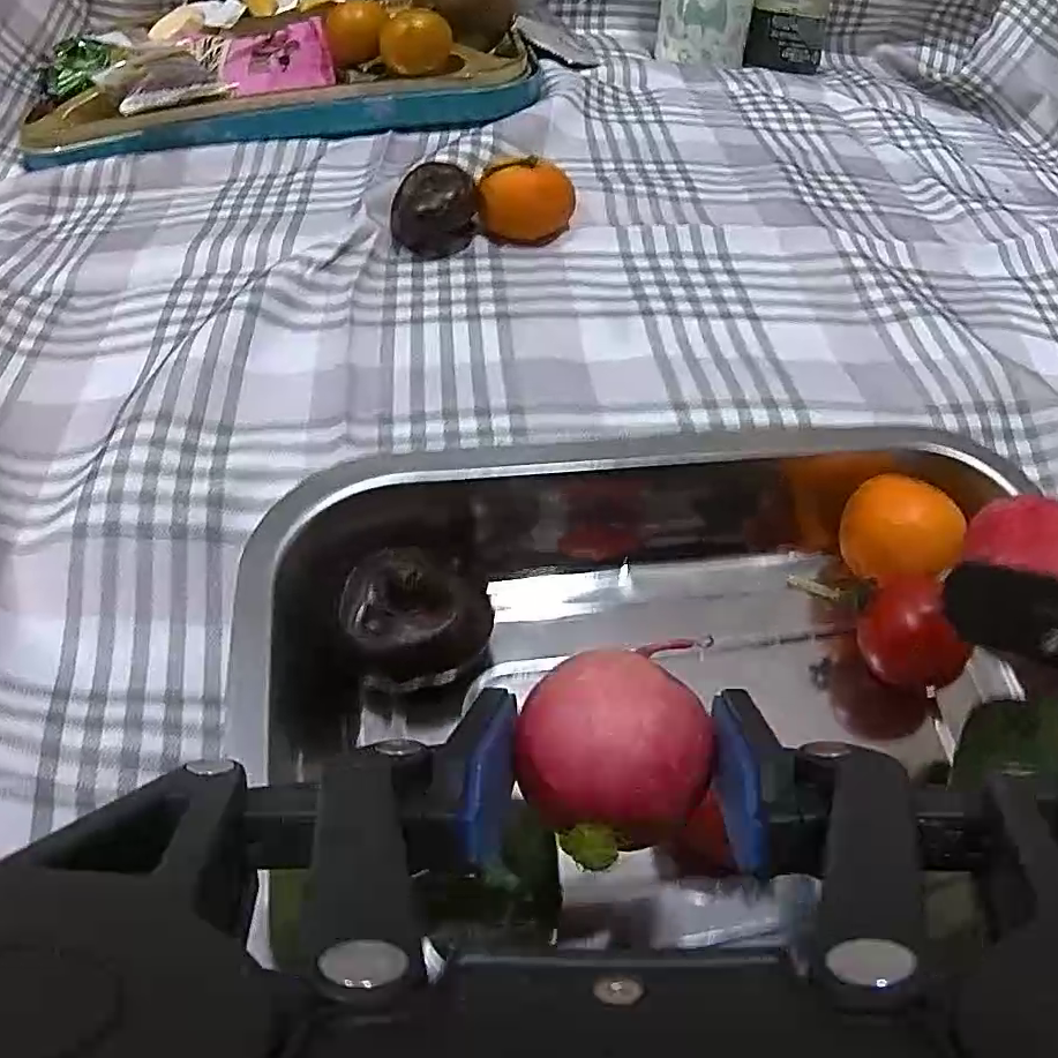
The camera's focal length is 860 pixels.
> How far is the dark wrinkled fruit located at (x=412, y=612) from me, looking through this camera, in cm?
Seen from the camera, the dark wrinkled fruit located at (x=412, y=612) lies at a depth of 22.4 cm.
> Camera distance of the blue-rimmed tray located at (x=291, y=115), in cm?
The blue-rimmed tray located at (x=291, y=115) has a depth from the camera of 39.1 cm.
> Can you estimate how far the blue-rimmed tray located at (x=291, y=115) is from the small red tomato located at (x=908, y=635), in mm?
Straight-line distance, the small red tomato located at (x=908, y=635) to the blue-rimmed tray located at (x=291, y=115): 382 mm.
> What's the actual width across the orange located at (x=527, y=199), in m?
The estimated width of the orange located at (x=527, y=199) is 0.042 m.
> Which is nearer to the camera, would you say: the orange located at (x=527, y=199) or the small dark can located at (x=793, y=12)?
Of the orange located at (x=527, y=199) and the small dark can located at (x=793, y=12), the camera is closer to the orange.
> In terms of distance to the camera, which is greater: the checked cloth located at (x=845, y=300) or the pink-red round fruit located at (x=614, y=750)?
Between the checked cloth located at (x=845, y=300) and the pink-red round fruit located at (x=614, y=750), the greater distance from the camera belongs to the checked cloth.
